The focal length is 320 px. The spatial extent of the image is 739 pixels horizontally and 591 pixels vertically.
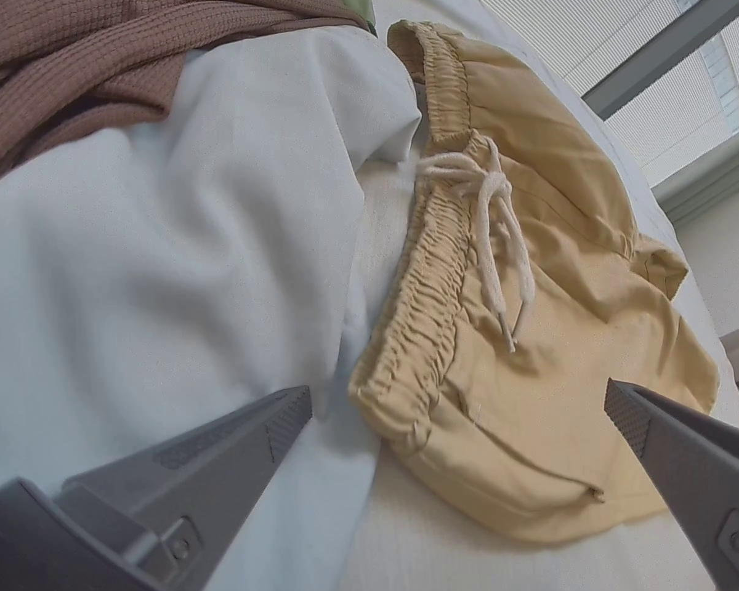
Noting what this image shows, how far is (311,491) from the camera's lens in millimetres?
89

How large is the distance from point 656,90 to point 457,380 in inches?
65.84

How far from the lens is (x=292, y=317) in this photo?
89mm

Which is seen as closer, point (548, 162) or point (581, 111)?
point (548, 162)

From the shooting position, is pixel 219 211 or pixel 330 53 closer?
pixel 219 211

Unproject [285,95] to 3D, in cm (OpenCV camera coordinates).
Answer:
(-3.0, -6.2, 9.2)

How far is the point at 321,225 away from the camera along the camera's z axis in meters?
0.10

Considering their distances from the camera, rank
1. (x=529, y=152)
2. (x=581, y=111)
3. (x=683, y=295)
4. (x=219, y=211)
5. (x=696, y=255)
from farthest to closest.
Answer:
(x=696, y=255) → (x=581, y=111) → (x=683, y=295) → (x=529, y=152) → (x=219, y=211)

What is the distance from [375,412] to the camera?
9.8cm

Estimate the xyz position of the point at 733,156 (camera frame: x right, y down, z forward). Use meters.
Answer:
(1.906, -0.654, 0.878)

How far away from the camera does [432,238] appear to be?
0.15 m

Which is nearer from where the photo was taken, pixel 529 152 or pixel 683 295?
pixel 529 152

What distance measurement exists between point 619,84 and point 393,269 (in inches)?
61.32

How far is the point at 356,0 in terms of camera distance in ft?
0.56

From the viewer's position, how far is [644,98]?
0.89 metres

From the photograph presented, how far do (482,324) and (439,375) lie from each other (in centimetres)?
4.3

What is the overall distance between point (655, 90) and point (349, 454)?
67.40 inches

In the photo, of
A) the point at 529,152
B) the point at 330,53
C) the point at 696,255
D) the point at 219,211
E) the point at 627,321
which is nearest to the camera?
the point at 219,211

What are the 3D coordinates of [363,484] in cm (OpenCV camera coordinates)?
(-0.4, 5.9, 9.7)

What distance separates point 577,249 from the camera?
0.705 feet

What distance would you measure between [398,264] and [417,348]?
0.155 ft

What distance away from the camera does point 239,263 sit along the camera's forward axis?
0.08 m

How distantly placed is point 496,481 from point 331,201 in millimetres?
114
